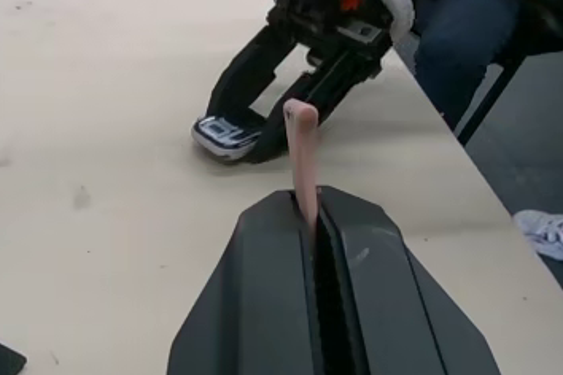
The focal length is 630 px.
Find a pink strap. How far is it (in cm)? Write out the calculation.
Position in the image: (301, 115)
Endpoints: (299, 102), (316, 227)
Span in the image = √((316 - 299)² + (227 - 102)²) = 126 px
Real span ≈ 1.8 cm
Depth = focal length × real span / span in the image = 630 × 1.8 / 126 = 9.0 cm
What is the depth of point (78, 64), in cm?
42.1
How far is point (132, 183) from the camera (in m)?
0.311
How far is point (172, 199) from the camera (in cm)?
30.3
